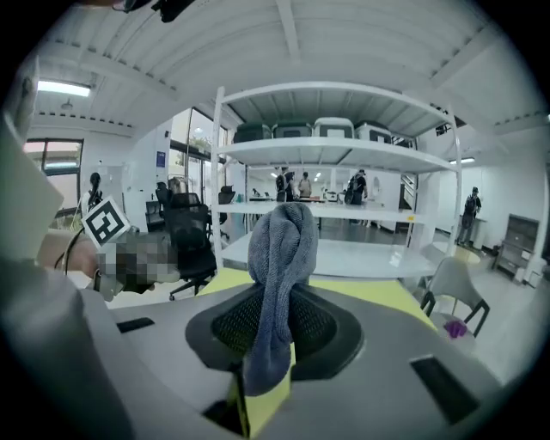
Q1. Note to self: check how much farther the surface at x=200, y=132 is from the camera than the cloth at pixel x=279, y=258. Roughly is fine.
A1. 434 centimetres

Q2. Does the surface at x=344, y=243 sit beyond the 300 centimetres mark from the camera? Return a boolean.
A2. false

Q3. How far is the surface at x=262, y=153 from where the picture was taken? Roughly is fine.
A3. 91 centimetres

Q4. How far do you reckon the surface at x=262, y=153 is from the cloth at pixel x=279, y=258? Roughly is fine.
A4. 97 centimetres

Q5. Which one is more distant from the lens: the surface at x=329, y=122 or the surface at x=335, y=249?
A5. the surface at x=335, y=249

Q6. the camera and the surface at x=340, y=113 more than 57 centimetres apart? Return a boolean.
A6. true

